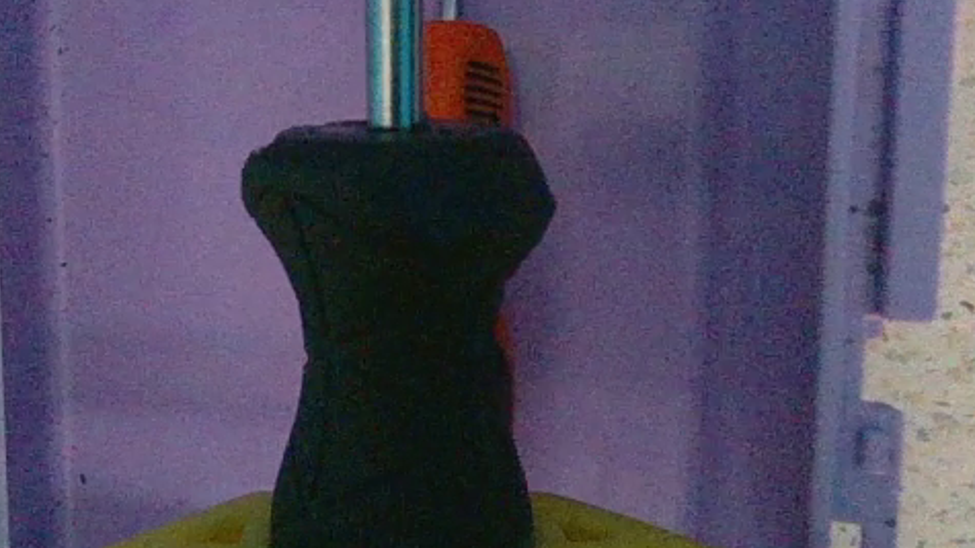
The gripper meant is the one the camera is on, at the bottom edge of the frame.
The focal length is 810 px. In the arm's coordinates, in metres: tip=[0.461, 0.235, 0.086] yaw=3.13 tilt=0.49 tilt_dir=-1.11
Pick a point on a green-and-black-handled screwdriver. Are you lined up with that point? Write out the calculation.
Green-and-black-handled screwdriver: at (401, 349)
Where the gripper would land: (405, 532)
Gap right in the picture ≈ 0.006 m
Gap up in the picture ≈ 0.026 m
Picture right, in the arm's axes = (cos(yaw), sin(yaw)) = (cos(3.13), sin(3.13)) = (-1.000, 0.012)
Picture up, in the arm's axes = (-sin(yaw), cos(yaw)) = (-0.012, -1.000)
Move = gap right · picture right + gap up · picture up = 0.006 · (-1.000, 0.012) + 0.026 · (-0.012, -1.000) = (-0.006, -0.026) m
New position = tip + move = (0.461, 0.235) + (-0.006, -0.026) = (0.455, 0.209) m
Distance to move = √((-0.006)² + (-0.026)²) = 0.027 m
Lined up (within 0.02 m)? 0.027 ≥ 0.02, so no
